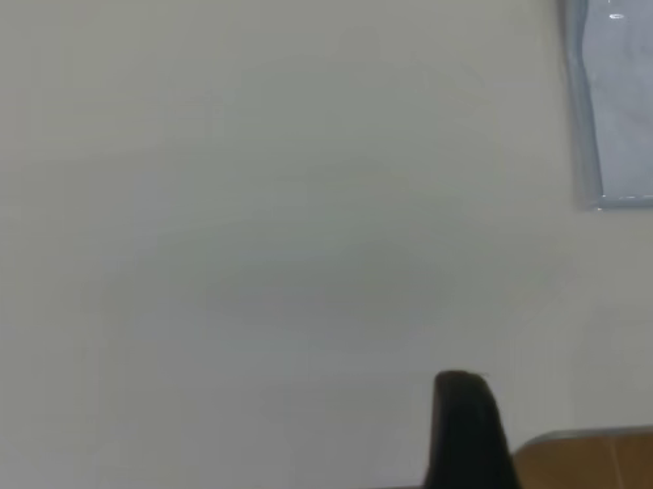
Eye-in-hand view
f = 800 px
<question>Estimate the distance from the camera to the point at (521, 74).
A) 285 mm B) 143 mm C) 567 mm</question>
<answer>C)</answer>
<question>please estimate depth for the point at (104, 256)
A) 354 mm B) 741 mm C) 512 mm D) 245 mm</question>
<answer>C)</answer>
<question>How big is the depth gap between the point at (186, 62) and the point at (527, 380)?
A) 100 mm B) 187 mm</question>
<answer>A)</answer>
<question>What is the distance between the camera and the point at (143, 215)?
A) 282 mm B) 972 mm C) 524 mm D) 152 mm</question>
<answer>C)</answer>
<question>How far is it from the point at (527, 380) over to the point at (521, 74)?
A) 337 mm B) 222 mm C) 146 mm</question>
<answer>B)</answer>
